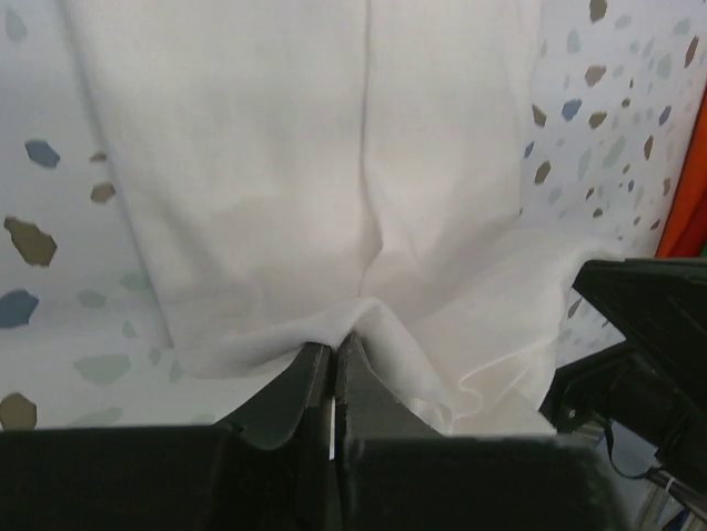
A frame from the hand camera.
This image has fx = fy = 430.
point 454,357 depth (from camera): 17.8 cm
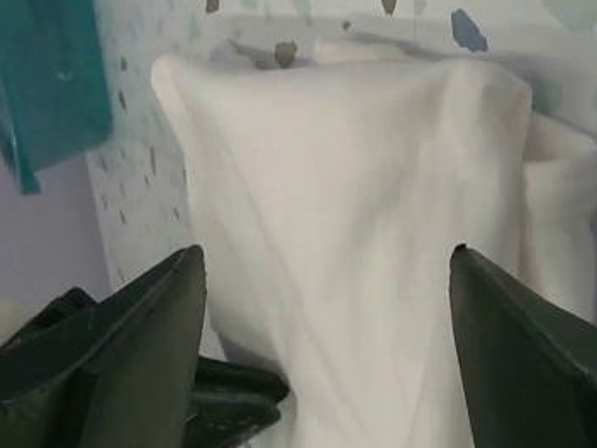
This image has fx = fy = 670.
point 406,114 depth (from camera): 17.2 cm
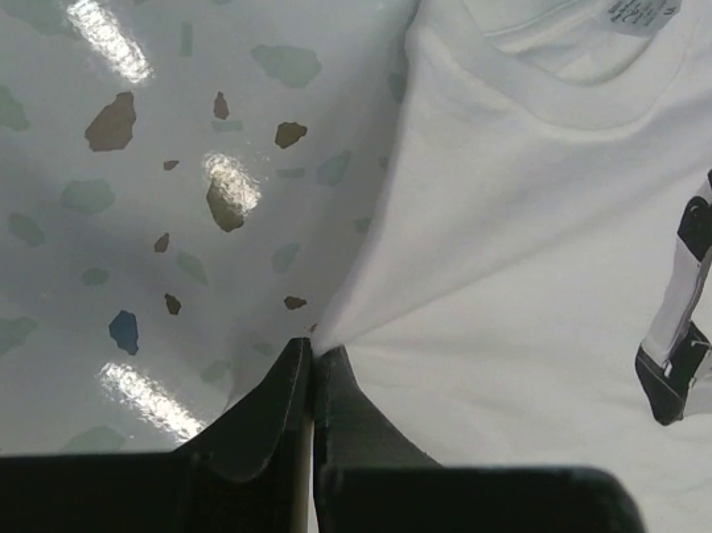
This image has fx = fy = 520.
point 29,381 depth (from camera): 16.1 cm
